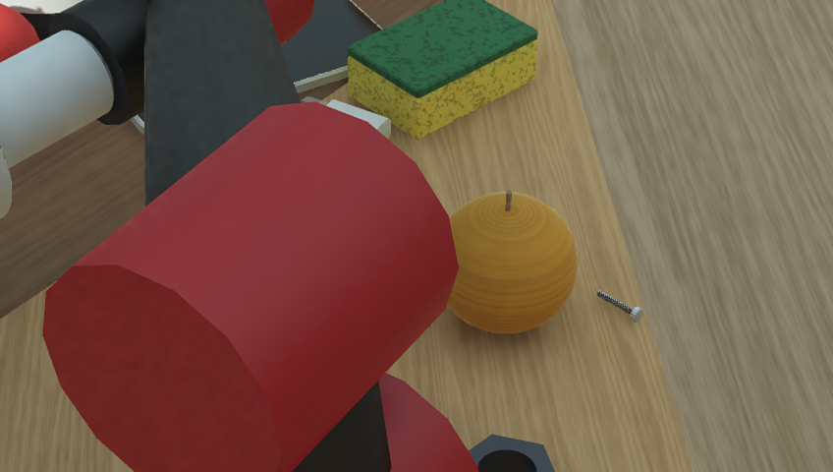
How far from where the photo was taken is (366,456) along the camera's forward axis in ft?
1.518

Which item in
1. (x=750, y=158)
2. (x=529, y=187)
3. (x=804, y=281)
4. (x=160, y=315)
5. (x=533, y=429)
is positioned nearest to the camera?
(x=160, y=315)

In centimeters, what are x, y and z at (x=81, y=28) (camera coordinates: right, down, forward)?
(-14.9, -9.2, 78.1)

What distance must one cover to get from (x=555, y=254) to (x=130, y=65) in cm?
20.7

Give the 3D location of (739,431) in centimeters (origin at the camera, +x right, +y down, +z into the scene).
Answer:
(30.5, 18.4, 166.3)

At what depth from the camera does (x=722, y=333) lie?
177.1 cm

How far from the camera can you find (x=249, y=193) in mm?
428

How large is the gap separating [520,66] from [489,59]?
0.092 ft

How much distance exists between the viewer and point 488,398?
790 millimetres

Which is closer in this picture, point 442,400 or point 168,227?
point 168,227

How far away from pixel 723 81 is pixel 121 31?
1445 mm

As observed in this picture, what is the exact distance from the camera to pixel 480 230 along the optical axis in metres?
0.791

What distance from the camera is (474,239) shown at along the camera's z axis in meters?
0.790

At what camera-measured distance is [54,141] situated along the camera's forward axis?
30.51 inches

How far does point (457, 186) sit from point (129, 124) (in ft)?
0.607

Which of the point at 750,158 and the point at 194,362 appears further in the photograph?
the point at 750,158

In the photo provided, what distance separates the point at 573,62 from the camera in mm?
2160

